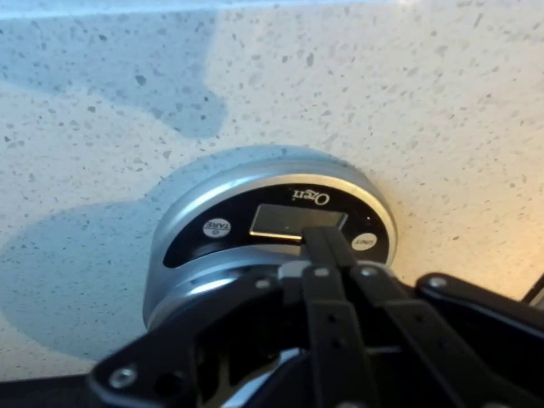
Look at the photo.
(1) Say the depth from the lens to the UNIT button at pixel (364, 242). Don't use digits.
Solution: twenty-five centimetres
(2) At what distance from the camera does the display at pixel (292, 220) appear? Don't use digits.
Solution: twenty-three centimetres
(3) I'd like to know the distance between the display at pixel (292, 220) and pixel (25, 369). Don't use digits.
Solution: twenty-nine centimetres
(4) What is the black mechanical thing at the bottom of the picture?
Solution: It is the gripper.
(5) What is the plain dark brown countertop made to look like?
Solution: It's pale and speckled, not plain dark brown.
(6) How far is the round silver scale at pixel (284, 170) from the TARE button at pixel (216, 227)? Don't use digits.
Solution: five centimetres
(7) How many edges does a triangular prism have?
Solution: A triangular prism has nine edges.
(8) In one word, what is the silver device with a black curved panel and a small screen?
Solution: Scale
